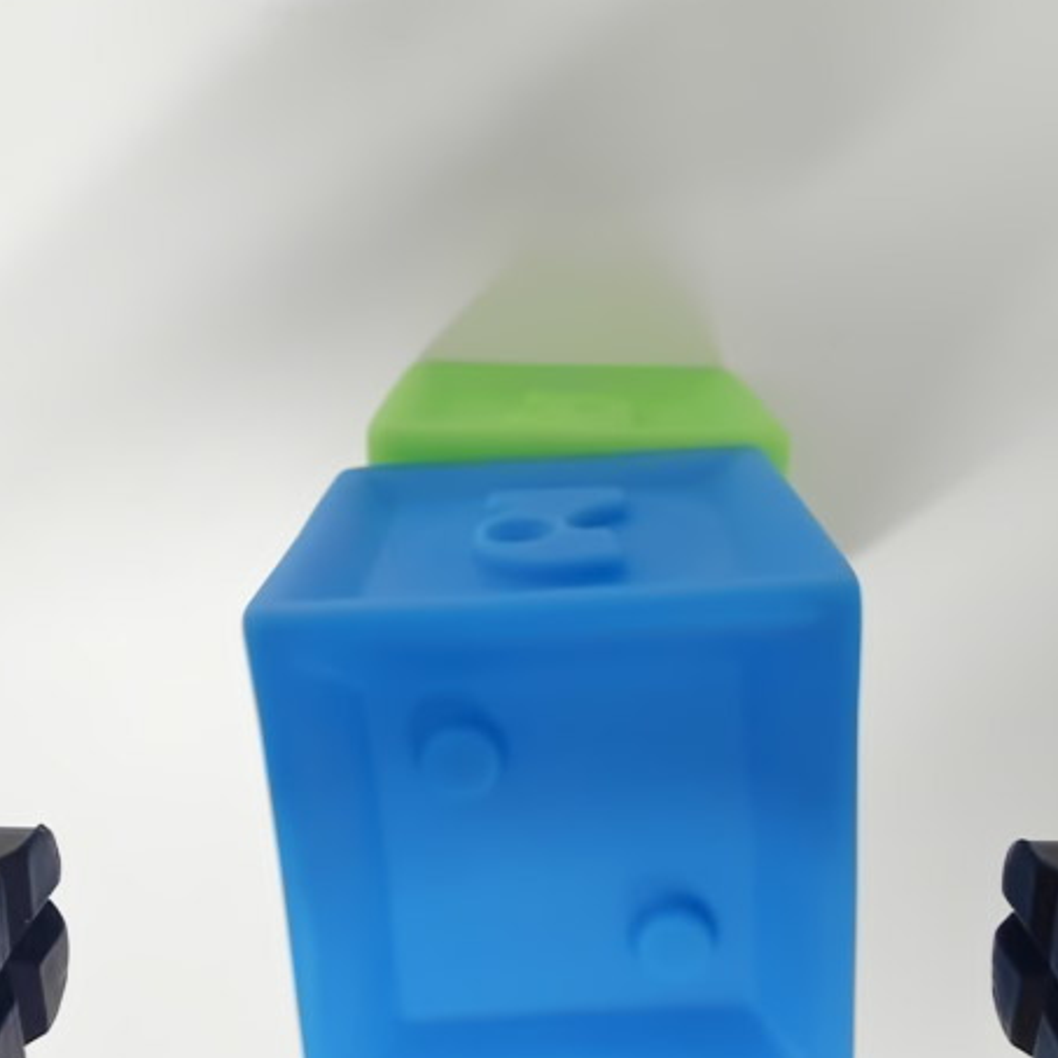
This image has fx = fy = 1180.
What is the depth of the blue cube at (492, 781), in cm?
10.7
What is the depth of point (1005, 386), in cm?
20.0
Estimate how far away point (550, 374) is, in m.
0.20
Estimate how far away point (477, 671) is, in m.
0.10
